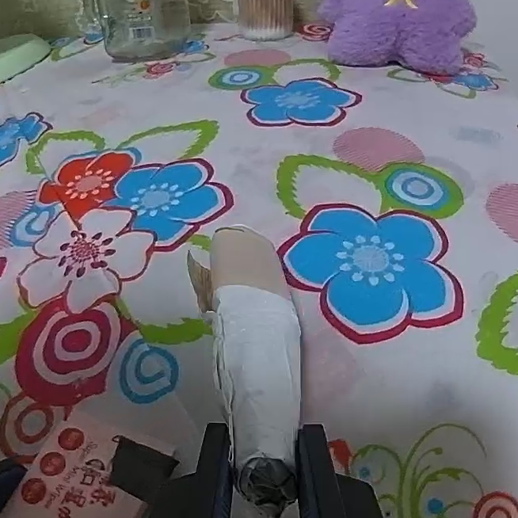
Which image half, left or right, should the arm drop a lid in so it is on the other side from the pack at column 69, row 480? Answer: right
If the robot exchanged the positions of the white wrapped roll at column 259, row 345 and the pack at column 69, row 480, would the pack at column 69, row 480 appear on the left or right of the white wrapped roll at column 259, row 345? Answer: right
